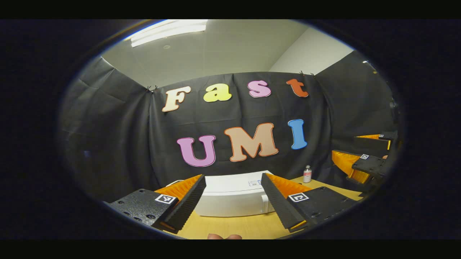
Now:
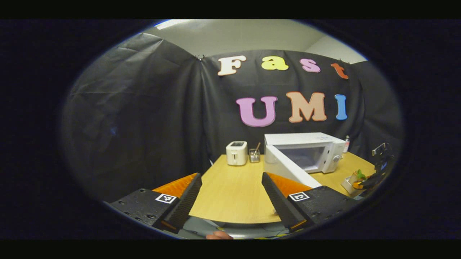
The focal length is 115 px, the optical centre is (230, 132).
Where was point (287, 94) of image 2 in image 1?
[226, 131]
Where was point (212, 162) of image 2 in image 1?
hidden
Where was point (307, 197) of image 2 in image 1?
on the gripper
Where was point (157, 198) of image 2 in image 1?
on the gripper
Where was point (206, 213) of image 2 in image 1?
out of view
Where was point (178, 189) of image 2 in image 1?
on the gripper
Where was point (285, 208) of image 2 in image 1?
on the gripper
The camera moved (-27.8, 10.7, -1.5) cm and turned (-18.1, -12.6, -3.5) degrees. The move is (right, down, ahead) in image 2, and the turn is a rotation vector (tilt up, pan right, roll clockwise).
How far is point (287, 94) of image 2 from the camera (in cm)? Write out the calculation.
In image 1: (226, 131)
Lens distortion: too large to triangulate
Depth ≈ 74.8 cm
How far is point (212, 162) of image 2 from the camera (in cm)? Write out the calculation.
In image 1: hidden, so can't triangulate
Depth ≈ 100.1 cm
